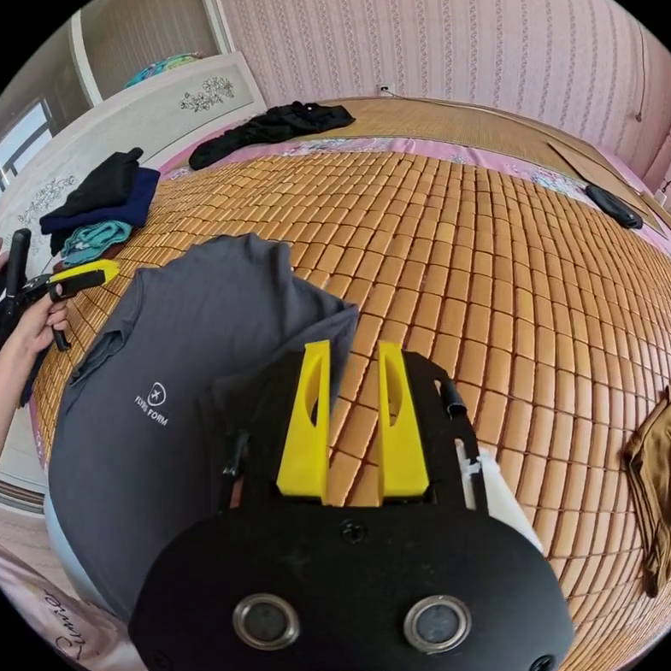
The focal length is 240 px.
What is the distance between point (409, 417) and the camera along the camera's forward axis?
7.3 centimetres

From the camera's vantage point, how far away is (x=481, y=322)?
7.19 inches

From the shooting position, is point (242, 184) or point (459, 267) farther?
point (242, 184)

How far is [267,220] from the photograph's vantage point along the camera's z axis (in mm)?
325

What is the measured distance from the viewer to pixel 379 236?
10.24 inches

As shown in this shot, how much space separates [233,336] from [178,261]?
0.612 ft

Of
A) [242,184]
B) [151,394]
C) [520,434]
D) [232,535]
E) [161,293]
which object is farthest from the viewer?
[242,184]

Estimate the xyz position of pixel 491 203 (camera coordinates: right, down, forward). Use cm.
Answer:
(21.8, -19.0, 26.5)

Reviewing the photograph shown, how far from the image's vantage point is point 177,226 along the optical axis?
14.90 inches

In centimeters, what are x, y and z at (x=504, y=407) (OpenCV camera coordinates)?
(12.6, 5.3, 14.6)

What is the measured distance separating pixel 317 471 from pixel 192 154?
1.045m

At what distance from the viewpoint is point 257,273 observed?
26.5 cm

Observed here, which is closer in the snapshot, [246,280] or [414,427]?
[414,427]

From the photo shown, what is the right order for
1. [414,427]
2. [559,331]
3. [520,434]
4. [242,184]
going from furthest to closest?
1. [242,184]
2. [559,331]
3. [520,434]
4. [414,427]

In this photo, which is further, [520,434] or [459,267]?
[459,267]

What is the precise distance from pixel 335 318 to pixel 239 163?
596mm

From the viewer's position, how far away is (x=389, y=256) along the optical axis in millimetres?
242

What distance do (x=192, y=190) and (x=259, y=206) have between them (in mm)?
328

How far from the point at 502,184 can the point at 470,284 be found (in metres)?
0.269

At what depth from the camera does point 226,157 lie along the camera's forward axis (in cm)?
61.7

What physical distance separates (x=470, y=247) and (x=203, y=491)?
348 mm

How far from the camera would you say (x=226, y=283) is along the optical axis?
26.8cm

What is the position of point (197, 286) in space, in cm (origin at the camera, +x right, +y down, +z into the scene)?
(-17.6, -6.2, 27.6)
